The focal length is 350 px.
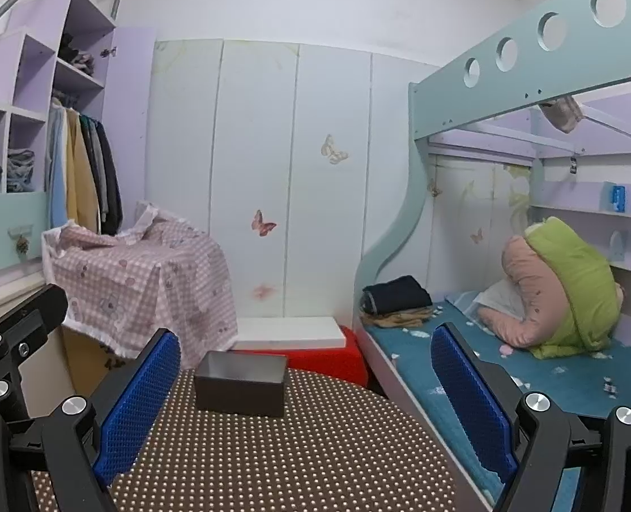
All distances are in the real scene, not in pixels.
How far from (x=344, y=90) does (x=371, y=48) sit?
0.327 meters

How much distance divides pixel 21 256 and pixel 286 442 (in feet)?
3.551

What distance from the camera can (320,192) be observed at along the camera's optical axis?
1780 mm

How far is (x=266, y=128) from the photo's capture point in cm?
168.5

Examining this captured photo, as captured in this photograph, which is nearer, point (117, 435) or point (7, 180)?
point (117, 435)

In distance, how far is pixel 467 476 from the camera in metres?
0.659

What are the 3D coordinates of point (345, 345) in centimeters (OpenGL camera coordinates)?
(14.4, -42.5, -161.8)

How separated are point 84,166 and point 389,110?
5.004 ft

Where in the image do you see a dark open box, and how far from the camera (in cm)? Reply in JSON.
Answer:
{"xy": [241, 383], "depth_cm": 50.1}

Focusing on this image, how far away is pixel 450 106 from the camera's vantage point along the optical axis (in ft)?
4.373

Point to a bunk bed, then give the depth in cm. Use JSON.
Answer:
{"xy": [563, 374], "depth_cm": 106.3}

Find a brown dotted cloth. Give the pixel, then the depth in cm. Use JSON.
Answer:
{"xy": [279, 498], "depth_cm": 34.2}

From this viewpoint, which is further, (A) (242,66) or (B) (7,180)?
(A) (242,66)

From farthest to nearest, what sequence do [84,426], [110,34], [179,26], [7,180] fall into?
[179,26] → [110,34] → [7,180] → [84,426]

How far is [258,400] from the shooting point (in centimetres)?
50.6

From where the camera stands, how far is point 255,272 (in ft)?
5.911

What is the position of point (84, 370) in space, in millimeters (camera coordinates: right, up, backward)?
(-837, -429, -1029)

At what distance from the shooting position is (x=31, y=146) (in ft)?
3.192

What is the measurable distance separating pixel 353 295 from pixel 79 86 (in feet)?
6.023

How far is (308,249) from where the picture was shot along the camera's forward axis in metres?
1.822
